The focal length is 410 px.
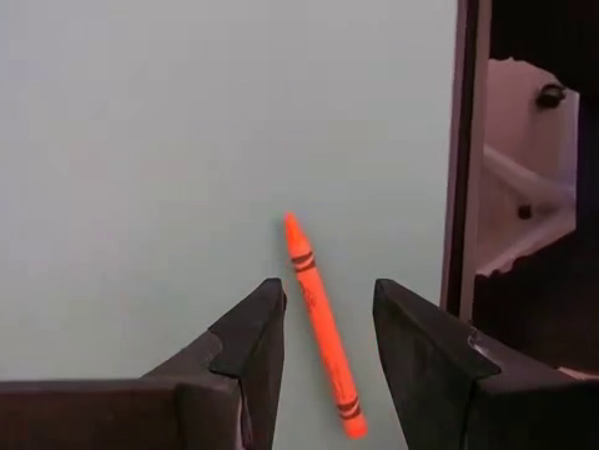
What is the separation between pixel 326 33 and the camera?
0.156 metres

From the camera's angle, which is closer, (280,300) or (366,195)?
(280,300)

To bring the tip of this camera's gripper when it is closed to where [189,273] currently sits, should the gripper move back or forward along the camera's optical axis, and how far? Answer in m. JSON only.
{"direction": "forward", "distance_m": 0.026}

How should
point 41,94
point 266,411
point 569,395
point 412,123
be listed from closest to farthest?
point 569,395
point 266,411
point 41,94
point 412,123

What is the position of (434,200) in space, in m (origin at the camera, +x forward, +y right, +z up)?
(0.162, 0.054, 0.010)

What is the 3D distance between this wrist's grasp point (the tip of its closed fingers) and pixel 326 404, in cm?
5.5

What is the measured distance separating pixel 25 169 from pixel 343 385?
127 millimetres

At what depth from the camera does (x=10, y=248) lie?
121 millimetres

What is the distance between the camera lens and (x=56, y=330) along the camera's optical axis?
0.123 meters

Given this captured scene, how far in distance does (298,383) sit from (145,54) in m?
0.126

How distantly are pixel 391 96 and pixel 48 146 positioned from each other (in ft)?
0.407

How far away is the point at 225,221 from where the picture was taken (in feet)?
0.459

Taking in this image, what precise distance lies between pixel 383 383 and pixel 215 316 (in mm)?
67

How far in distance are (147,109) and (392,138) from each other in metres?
0.091

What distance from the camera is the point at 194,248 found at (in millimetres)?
136

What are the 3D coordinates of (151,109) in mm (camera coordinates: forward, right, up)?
(136, -50, 39)

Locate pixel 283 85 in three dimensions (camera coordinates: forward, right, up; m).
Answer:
(0.150, -0.006, 0.051)

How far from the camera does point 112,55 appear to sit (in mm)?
134

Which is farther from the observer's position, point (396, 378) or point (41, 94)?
point (41, 94)

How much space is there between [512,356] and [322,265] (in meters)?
0.087

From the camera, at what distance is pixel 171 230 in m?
0.135

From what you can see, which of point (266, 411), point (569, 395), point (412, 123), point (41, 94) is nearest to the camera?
point (569, 395)

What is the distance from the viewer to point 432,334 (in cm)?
7.3

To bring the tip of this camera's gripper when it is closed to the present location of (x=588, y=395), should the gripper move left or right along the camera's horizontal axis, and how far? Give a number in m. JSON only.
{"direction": "right", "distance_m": 0.020}

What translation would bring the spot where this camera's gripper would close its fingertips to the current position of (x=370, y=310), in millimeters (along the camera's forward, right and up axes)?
(42, 18, -12)

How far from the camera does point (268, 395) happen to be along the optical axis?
8.0 cm
